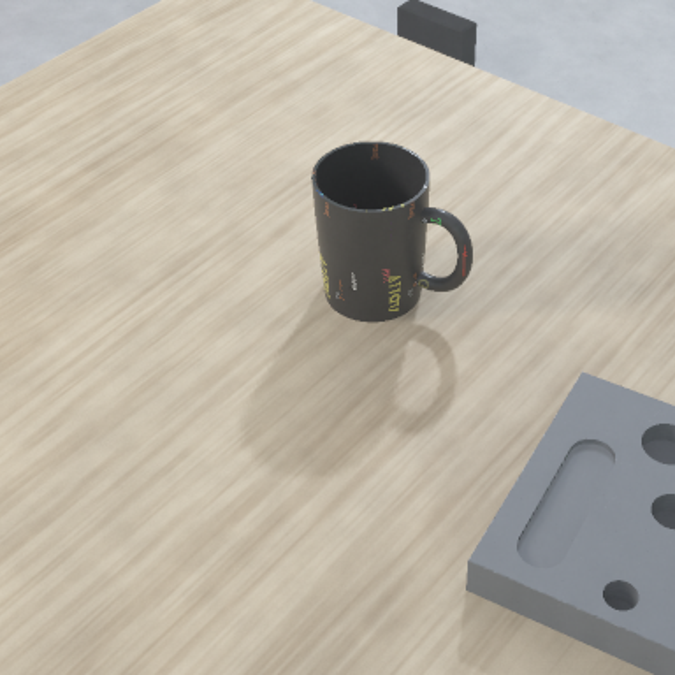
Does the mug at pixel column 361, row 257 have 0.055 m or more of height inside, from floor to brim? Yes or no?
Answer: yes
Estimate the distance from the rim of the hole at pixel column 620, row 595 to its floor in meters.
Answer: 0.017 m
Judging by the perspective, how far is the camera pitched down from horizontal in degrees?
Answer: 44 deg
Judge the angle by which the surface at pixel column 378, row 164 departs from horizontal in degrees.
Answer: 88 deg
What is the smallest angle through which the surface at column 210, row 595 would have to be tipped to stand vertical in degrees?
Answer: 90 deg
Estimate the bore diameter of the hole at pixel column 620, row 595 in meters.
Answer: 0.018 m
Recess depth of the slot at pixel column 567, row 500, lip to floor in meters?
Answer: 0.004 m
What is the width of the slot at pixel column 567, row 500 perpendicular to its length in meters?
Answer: 0.026 m
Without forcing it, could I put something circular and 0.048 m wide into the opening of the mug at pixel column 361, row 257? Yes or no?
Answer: yes
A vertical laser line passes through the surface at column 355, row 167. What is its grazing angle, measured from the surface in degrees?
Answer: 2 deg
